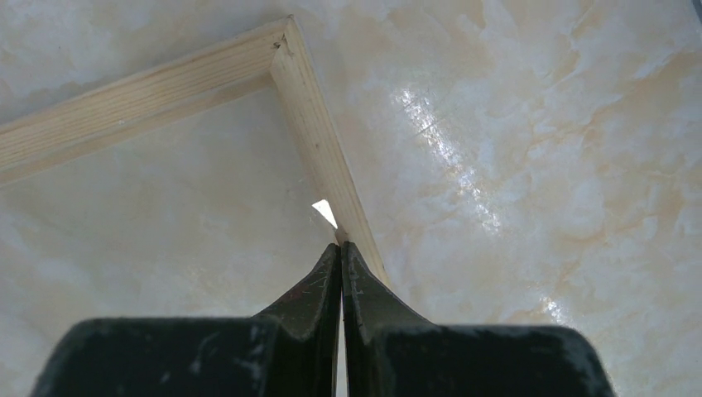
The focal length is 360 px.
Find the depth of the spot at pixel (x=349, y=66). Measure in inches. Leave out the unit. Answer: 5.9
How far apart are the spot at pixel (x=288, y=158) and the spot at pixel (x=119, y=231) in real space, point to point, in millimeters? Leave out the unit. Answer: 89
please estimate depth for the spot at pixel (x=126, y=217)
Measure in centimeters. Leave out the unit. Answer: 16.7
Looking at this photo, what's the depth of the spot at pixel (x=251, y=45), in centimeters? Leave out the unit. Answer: 14.4
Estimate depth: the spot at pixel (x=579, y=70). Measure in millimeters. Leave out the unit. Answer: 153
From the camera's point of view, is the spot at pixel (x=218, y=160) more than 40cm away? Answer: no
